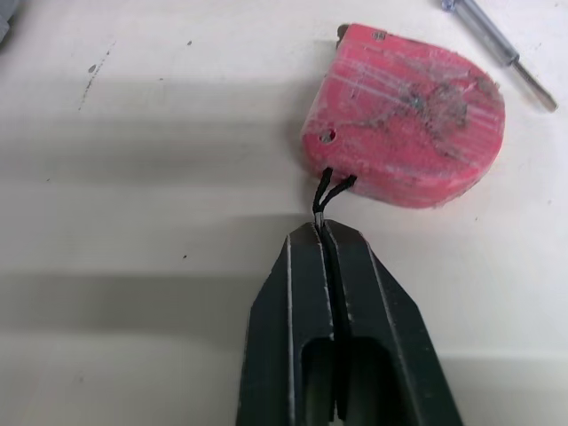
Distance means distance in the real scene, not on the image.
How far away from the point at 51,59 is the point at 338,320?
155 millimetres

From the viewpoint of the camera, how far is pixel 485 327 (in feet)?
0.31

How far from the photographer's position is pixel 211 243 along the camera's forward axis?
0.11 m

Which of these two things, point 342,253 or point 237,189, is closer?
point 342,253

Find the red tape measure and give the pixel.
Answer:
(404,116)

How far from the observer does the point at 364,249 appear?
0.253ft

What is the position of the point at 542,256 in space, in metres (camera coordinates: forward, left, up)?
(0.102, -0.076, -0.013)

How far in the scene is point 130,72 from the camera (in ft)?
0.46

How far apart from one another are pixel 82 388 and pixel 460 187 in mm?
115

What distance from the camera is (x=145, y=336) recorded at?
9.5 cm

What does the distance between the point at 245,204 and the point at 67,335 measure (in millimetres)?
62

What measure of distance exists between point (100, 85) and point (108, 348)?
10.1 centimetres

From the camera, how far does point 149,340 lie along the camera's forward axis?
0.09 metres

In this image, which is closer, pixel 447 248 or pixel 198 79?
pixel 447 248

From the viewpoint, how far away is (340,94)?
0.11m

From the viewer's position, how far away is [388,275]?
7.0 cm

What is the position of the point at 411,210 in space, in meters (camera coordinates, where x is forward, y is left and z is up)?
(0.107, -0.039, 0.001)

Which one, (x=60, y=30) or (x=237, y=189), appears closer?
(x=237, y=189)
